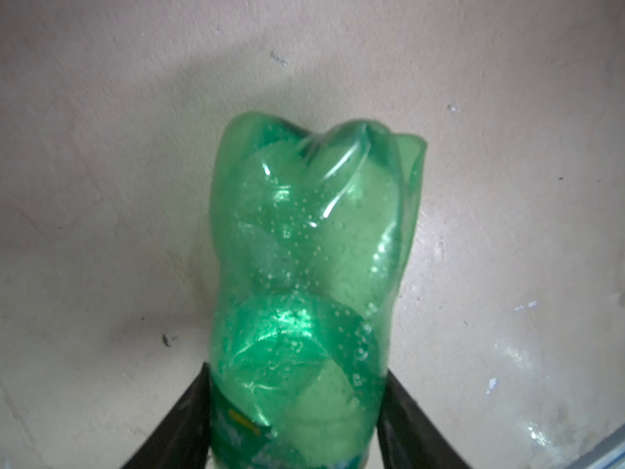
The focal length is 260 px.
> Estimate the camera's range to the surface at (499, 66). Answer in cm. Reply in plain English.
Along the camera's viewing axis, the surface at (499, 66) is 12.2 cm out.
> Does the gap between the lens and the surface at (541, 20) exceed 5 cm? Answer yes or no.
Yes.
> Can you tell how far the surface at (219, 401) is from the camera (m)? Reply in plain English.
The surface at (219, 401) lies at roughly 0.068 m from the camera.
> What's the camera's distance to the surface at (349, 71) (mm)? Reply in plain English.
In this image, the depth of the surface at (349, 71) is roughly 106 mm.
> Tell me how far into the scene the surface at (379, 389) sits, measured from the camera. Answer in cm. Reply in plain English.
The surface at (379, 389) has a depth from the camera of 7.8 cm.
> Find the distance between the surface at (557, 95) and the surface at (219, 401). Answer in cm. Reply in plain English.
Taking depth into account, the surface at (557, 95) and the surface at (219, 401) are 18.8 cm apart.
